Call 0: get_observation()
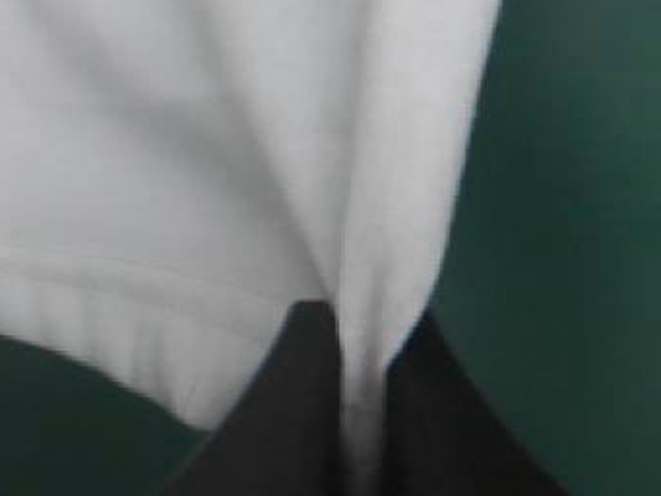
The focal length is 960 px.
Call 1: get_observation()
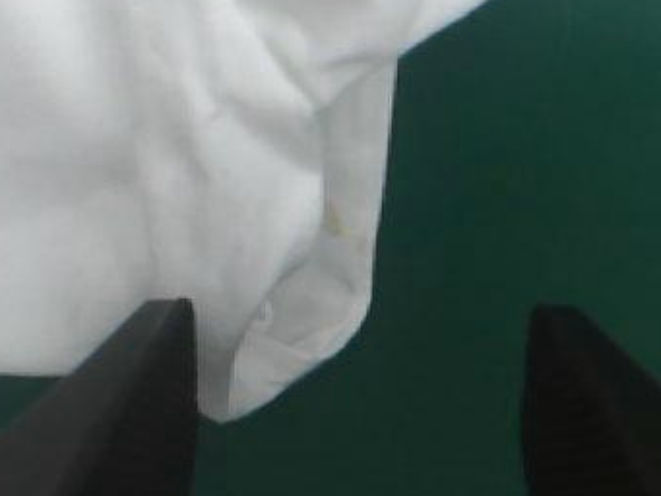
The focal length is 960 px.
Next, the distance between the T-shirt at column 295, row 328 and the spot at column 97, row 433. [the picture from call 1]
approx. 6.9 cm

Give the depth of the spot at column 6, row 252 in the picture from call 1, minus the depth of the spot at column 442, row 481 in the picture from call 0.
7.4 cm

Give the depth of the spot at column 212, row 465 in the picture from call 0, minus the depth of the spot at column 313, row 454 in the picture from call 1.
-9.6 cm

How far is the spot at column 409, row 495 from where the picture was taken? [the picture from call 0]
approx. 8.6 cm

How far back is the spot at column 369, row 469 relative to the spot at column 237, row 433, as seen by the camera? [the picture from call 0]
approx. 2.4 cm

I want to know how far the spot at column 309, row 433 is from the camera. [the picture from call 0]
approx. 9.2 cm

